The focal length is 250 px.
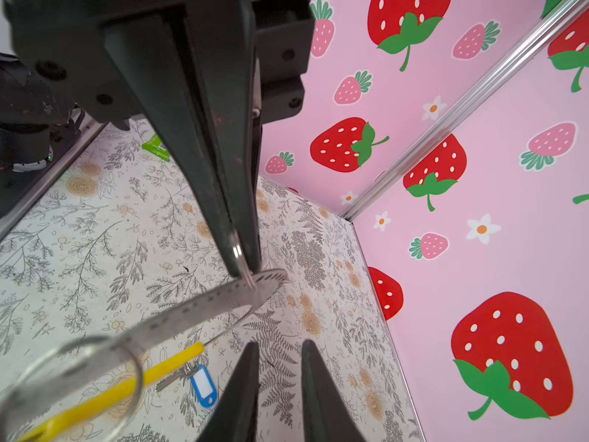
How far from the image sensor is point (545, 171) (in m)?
0.519

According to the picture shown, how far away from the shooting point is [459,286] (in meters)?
0.571

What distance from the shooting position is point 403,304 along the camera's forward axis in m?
0.655

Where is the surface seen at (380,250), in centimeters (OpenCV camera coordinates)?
(25.8, 8.2, 77.0)

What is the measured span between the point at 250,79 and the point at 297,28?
4.2 cm

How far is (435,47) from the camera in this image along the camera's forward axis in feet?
1.943

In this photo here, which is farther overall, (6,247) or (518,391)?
(518,391)

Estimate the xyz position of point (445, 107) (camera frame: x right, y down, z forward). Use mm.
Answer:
(408, -291, 694)

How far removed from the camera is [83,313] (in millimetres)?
283

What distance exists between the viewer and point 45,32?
6.7 centimetres

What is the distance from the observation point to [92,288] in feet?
0.991

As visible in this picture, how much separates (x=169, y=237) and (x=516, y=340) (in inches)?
24.93

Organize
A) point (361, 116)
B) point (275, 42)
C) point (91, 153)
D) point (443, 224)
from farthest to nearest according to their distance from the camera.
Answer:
point (361, 116) > point (443, 224) > point (91, 153) > point (275, 42)

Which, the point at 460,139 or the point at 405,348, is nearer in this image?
the point at 405,348

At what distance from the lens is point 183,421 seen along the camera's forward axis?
11.19 inches

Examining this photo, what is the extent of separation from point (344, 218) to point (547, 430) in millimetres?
583

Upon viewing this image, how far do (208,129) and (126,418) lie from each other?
12.65 inches
